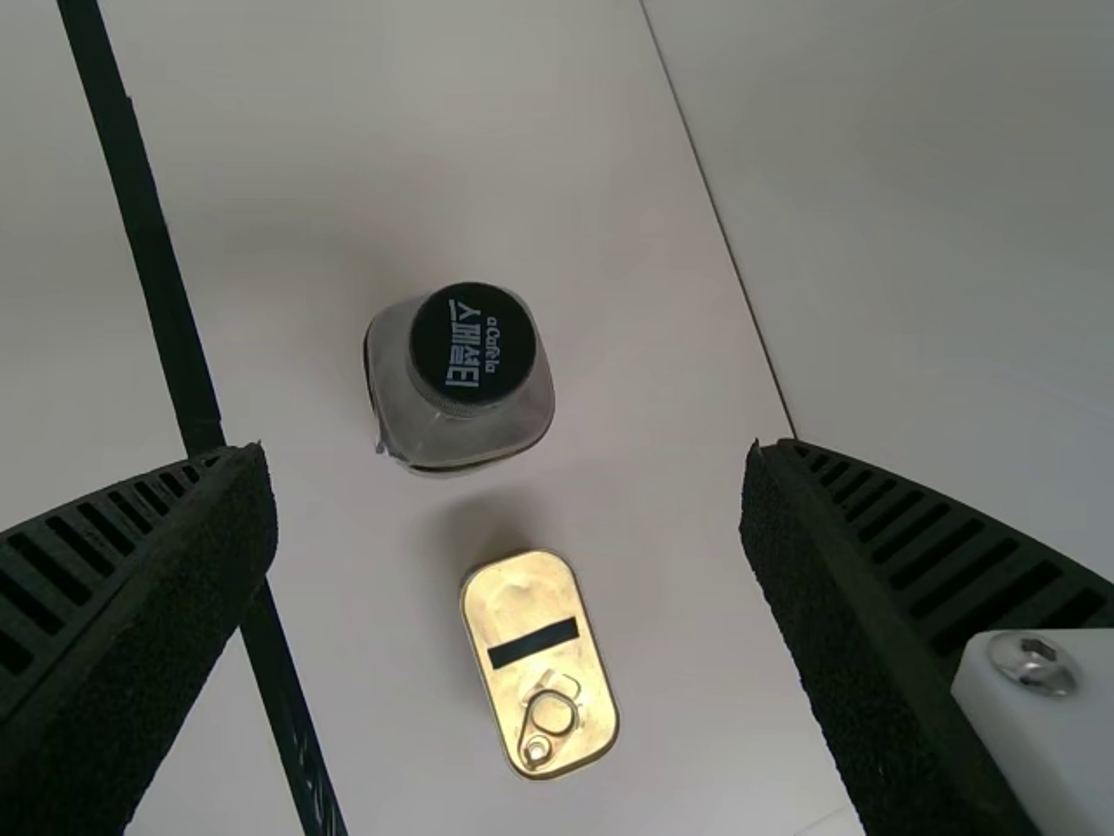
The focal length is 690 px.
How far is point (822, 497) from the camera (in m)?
0.094
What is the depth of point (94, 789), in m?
0.067
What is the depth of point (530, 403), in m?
0.244
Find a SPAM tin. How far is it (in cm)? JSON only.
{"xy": [538, 664], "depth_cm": 31.5}
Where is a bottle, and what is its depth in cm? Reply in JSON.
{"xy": [474, 357], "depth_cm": 20.7}
